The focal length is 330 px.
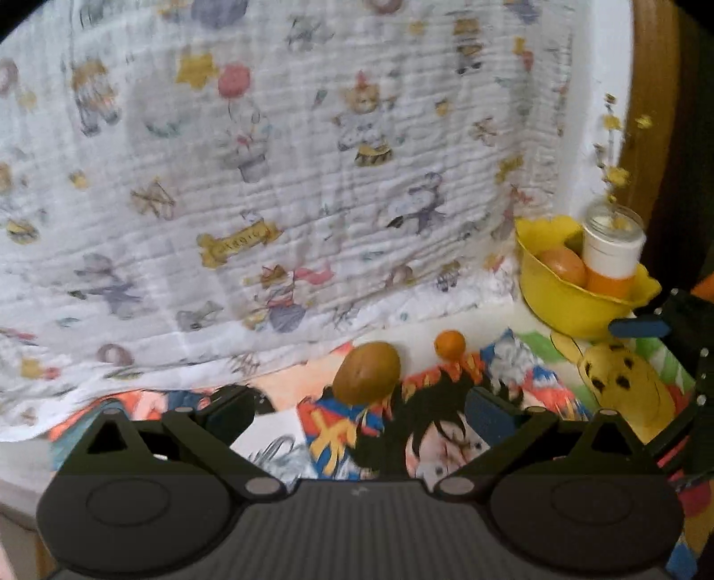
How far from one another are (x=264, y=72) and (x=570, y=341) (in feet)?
1.48

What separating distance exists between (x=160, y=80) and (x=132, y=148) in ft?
0.17

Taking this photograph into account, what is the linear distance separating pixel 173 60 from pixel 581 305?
450 mm

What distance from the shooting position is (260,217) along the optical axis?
25.4cm

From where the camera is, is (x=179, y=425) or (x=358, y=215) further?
(x=358, y=215)

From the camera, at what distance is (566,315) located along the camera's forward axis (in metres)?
0.35

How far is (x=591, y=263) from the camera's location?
1.071 ft

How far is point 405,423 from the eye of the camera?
29.6 cm

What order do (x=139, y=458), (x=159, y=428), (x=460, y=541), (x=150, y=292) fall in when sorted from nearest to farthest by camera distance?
(x=460, y=541)
(x=139, y=458)
(x=159, y=428)
(x=150, y=292)

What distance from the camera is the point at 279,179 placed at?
242 mm

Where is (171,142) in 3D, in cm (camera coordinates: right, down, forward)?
(-13.5, -11.9, 18.5)

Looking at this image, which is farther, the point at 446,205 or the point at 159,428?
the point at 446,205

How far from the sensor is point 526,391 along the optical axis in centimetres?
31.1

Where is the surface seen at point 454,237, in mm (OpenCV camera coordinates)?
(109, -83, 366)

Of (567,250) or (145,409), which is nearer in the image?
(145,409)

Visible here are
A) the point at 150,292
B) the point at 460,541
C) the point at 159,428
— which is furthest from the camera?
the point at 150,292

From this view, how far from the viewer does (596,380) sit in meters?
0.32

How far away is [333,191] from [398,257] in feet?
0.35

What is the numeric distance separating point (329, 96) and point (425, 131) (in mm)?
98

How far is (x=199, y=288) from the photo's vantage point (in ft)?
0.86

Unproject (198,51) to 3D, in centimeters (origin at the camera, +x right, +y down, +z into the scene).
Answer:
(-11.2, -17.8, 15.4)

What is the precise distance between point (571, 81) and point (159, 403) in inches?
25.32

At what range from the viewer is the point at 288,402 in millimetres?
312
